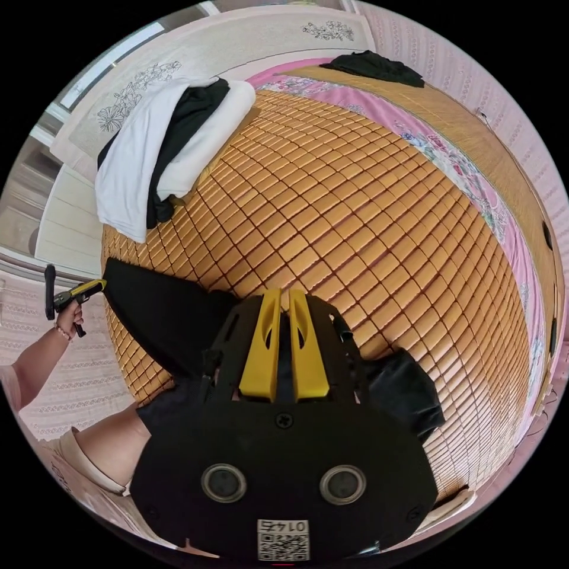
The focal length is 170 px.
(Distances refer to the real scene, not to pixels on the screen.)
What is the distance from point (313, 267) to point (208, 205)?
0.711 feet

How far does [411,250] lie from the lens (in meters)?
0.184

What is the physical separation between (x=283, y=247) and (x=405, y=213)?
7.43 inches

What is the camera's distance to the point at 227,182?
25.7 cm

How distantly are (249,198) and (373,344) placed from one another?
0.275 metres

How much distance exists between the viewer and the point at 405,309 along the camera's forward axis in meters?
0.178

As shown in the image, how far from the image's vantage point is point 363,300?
0.191m

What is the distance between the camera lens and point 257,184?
0.245 m

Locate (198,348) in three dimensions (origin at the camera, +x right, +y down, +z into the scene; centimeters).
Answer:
(-12.2, 8.5, 21.7)

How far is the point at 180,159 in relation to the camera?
0.609 feet

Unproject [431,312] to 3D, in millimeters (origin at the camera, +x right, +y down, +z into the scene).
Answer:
(197, 31, 168)

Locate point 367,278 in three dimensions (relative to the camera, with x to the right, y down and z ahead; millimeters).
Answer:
(106, -14, 193)

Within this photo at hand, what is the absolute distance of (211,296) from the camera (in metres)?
0.227

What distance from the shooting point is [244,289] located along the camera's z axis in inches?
8.80

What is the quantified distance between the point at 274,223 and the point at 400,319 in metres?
0.213

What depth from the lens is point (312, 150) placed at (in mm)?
235

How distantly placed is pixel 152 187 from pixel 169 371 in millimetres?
303

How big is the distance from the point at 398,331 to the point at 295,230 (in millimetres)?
190
